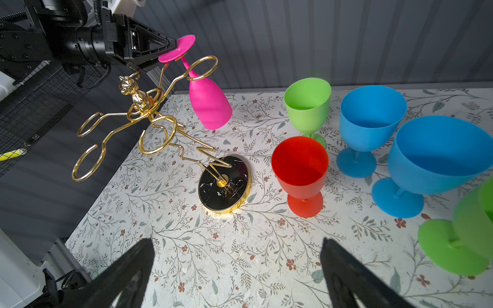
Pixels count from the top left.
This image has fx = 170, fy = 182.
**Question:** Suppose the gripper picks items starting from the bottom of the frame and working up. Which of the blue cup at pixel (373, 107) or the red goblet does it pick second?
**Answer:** the blue cup

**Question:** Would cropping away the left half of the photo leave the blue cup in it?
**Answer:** yes

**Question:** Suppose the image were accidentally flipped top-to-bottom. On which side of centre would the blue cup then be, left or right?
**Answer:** right

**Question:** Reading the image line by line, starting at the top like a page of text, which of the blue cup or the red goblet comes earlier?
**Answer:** the blue cup

